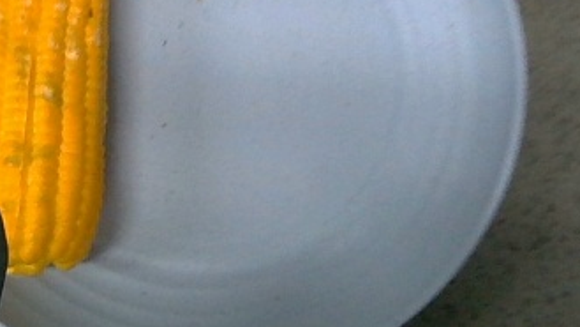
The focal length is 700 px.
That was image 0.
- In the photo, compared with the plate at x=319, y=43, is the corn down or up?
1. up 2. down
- 2
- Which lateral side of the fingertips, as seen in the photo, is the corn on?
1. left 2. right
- 1
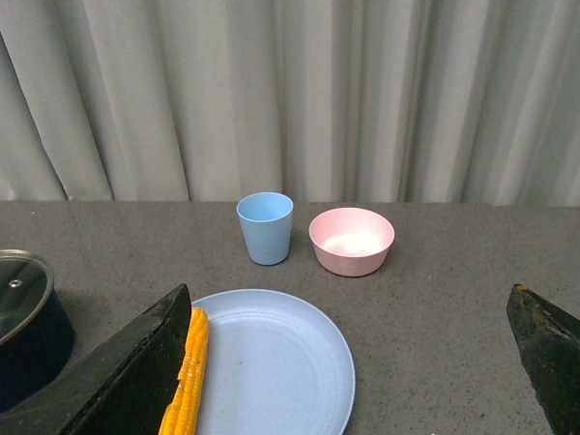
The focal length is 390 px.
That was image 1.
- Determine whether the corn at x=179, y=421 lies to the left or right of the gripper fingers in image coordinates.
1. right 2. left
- 2
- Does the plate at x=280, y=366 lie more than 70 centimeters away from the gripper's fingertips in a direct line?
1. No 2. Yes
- 1
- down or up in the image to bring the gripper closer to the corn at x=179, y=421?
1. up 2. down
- 2
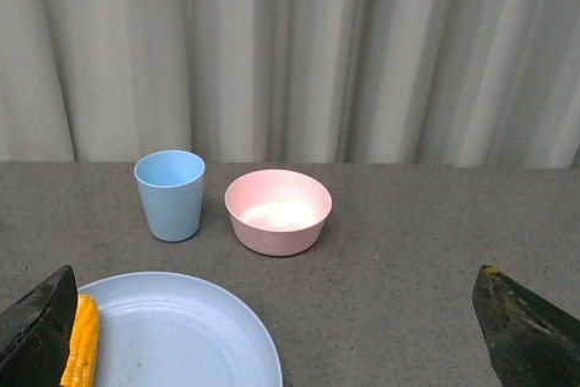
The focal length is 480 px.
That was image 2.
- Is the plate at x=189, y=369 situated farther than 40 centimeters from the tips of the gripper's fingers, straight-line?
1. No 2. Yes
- 1
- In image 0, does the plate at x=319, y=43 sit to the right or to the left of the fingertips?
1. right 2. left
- 1
